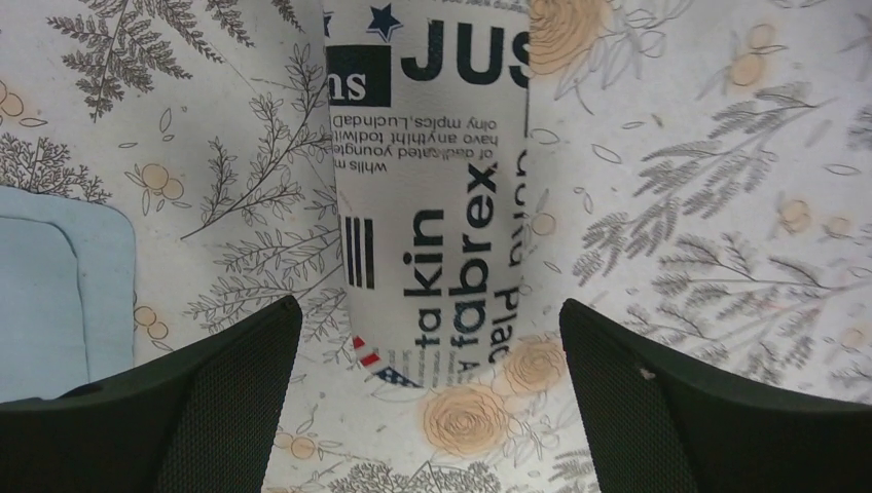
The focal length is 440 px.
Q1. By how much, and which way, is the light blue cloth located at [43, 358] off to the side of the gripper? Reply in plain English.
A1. Approximately 0.169 m left.

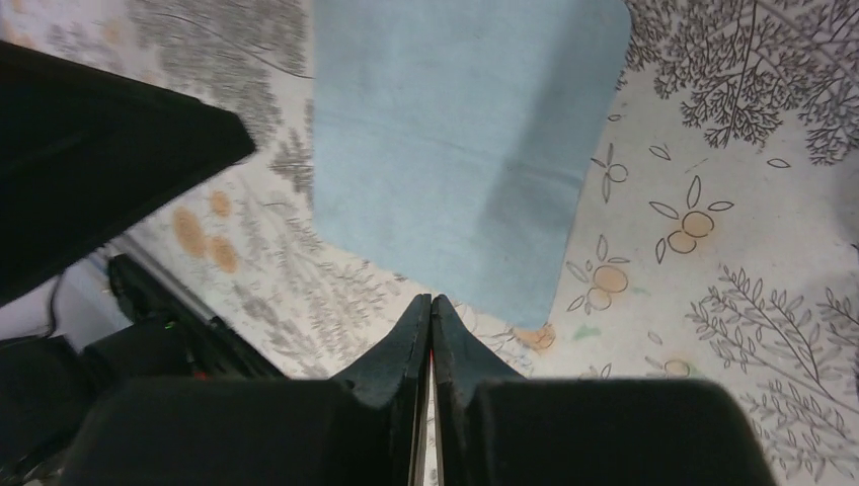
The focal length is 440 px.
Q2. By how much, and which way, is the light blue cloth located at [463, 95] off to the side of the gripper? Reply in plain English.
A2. Approximately 0.013 m right.

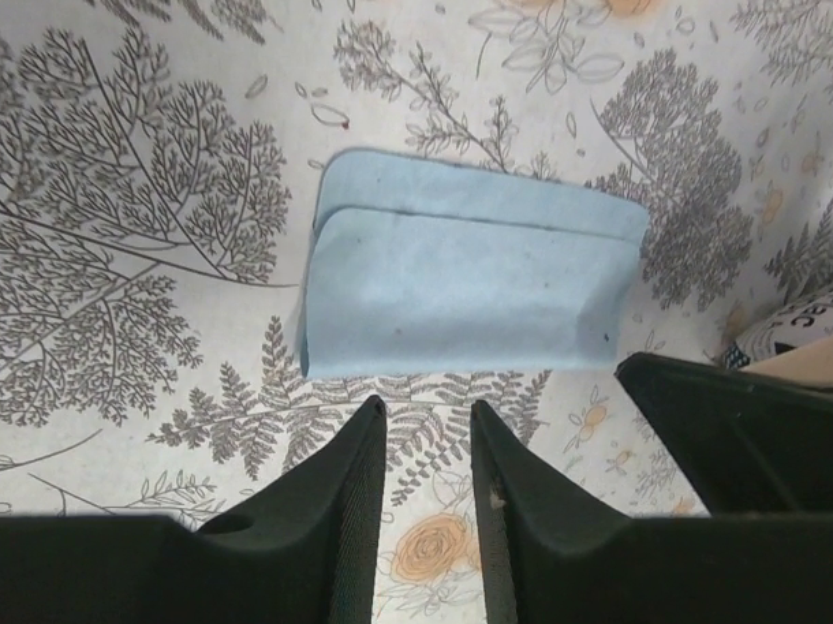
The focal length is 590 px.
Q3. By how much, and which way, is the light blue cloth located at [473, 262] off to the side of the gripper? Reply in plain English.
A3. Approximately 0.014 m right.

